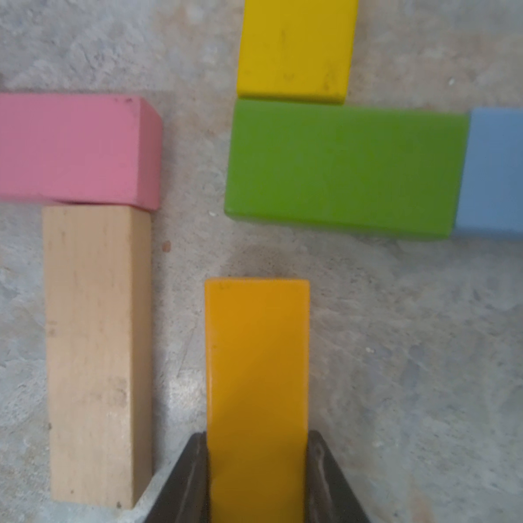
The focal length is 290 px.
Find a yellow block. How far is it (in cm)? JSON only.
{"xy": [293, 45], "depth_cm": 7.9}
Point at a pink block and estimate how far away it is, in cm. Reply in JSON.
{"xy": [56, 149], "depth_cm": 8.9}
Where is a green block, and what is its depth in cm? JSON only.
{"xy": [344, 167], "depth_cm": 7.9}
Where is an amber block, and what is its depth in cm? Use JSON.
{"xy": [256, 344], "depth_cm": 8.0}
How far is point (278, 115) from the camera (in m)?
0.080
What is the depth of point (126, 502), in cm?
9.5
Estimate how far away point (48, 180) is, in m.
0.090
